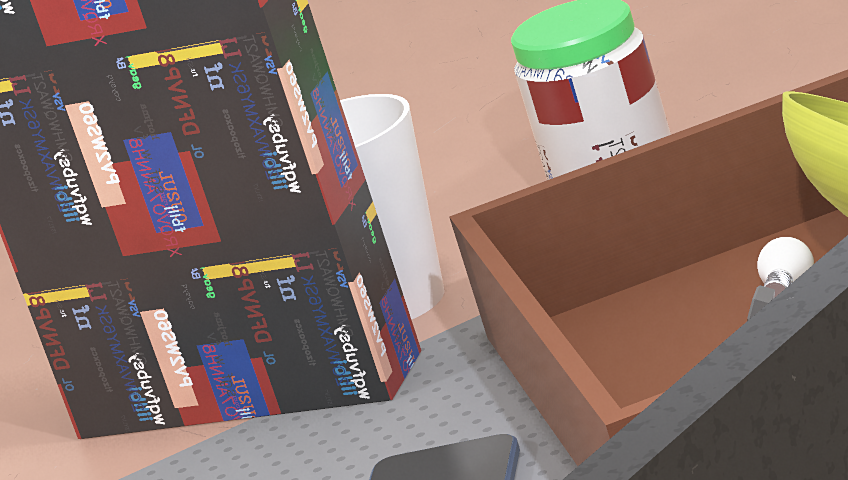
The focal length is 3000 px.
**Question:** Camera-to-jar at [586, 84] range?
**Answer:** 1.70 meters

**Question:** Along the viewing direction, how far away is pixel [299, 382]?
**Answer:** 1.62 meters

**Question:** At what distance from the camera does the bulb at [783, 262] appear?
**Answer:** 1.56 meters

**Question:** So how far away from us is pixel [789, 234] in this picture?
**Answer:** 1.64 meters

